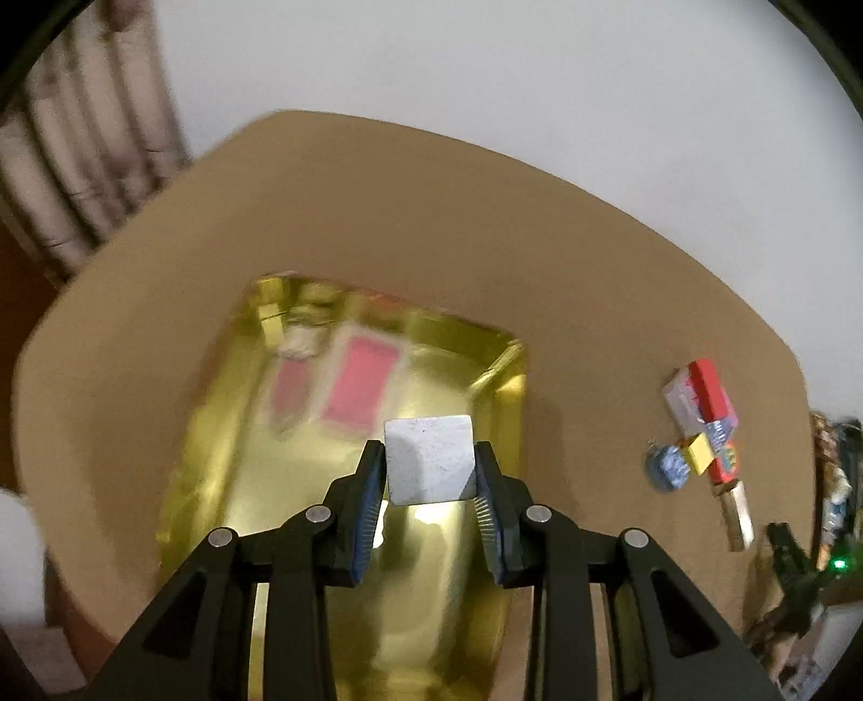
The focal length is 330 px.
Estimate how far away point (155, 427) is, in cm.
16.4
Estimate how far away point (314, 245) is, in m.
0.268
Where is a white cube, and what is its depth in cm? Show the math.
Location: (430, 453)
Edges: (386, 463), (474, 456)
Apparent size = √((474 - 386)² + (463 - 456)²) = 88 px
Real size ≈ 2.9 cm
Depth = focal length · real size / apparent size = 330 · 2.9 / 88 = 10.9 cm
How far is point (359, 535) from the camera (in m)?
0.075
